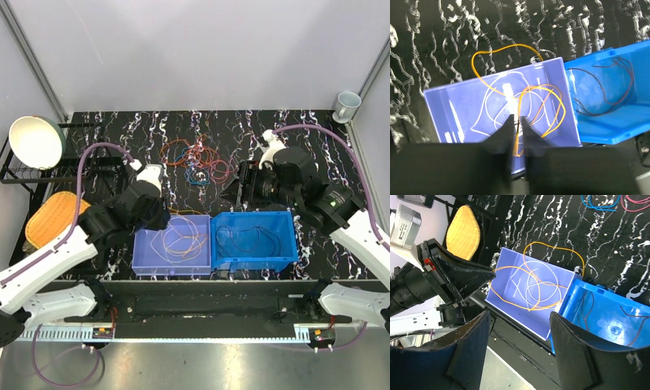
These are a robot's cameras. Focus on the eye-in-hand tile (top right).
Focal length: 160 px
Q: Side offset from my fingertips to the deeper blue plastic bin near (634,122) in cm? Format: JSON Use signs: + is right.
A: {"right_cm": 21.3}
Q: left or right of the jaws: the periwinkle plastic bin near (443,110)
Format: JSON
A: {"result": "left"}
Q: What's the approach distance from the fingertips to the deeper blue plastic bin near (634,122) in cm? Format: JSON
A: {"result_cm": 7.6}
